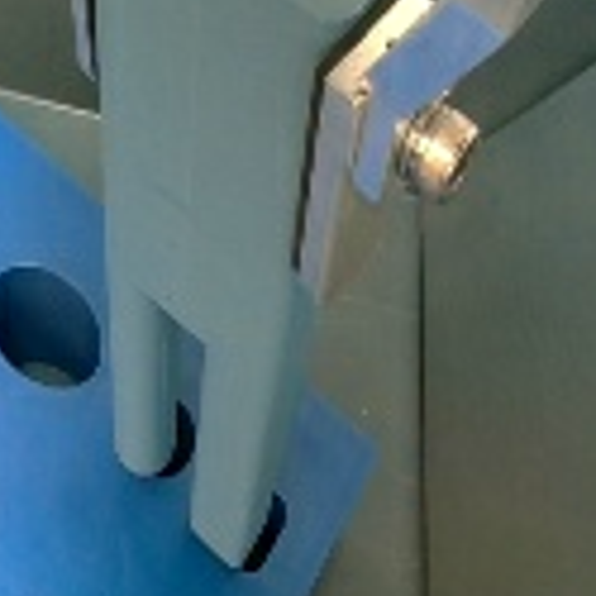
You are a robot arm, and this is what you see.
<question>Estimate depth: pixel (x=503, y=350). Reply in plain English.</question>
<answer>Pixel (x=503, y=350) is at a depth of 31.1 centimeters.</answer>
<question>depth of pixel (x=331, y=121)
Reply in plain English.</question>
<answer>The distance between the lens and pixel (x=331, y=121) is 11.3 centimeters.</answer>
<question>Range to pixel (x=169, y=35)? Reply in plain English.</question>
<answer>The picture puts pixel (x=169, y=35) at a depth of 12.5 centimeters.</answer>
